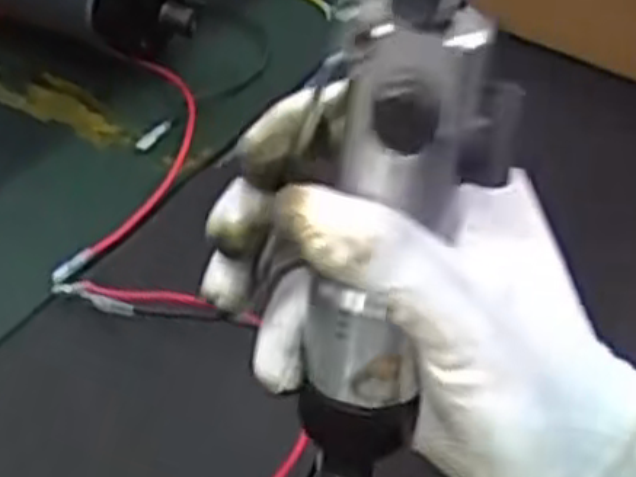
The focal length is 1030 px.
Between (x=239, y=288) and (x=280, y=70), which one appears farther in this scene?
(x=280, y=70)

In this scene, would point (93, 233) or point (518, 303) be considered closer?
point (518, 303)

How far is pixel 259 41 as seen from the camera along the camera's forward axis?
0.762 metres

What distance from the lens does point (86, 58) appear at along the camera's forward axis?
0.724 meters

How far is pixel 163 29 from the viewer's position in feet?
2.328

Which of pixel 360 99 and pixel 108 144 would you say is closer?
pixel 360 99

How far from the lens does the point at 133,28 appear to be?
0.707m

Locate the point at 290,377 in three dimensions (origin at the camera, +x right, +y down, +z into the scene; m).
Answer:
(-0.008, 0.042, 0.315)

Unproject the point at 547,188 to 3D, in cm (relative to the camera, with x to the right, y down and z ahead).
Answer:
(14.3, -3.1, 63.4)

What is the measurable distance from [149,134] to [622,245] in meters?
0.320

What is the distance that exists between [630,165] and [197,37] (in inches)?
12.12

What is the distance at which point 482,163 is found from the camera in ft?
0.918

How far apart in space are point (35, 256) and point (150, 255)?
103mm

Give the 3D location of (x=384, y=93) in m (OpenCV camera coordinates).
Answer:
(0.017, -0.036, 0.256)

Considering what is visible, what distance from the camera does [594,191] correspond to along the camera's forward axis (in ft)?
2.111

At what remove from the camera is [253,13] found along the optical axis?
2.596ft

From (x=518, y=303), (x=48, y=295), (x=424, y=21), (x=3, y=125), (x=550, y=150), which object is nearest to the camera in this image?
(x=424, y=21)

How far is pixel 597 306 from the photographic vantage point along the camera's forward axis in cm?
70.7

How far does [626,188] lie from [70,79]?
38.2 cm

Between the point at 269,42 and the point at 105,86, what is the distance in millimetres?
133

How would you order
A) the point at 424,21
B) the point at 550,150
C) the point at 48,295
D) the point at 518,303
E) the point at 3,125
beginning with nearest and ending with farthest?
the point at 424,21 < the point at 518,303 < the point at 48,295 < the point at 550,150 < the point at 3,125

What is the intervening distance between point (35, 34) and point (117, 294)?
0.324m

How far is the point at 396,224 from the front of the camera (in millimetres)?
267
